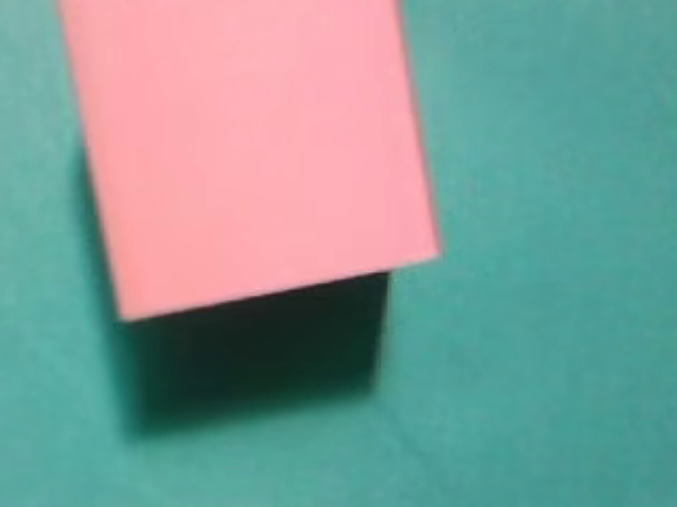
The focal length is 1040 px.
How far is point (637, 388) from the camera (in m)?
0.131
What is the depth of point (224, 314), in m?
0.128
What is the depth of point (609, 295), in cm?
12.9
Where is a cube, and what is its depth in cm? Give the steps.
Position in the image: (241, 75)
Endpoints: (88, 151), (412, 88)
Apparent size = √((412 - 88)² + (151 - 88)²) = 330 px
Real size ≈ 3.0 cm
Depth = focal length × real size / apparent size = 1040 × 3.0 / 330 = 9.5 cm
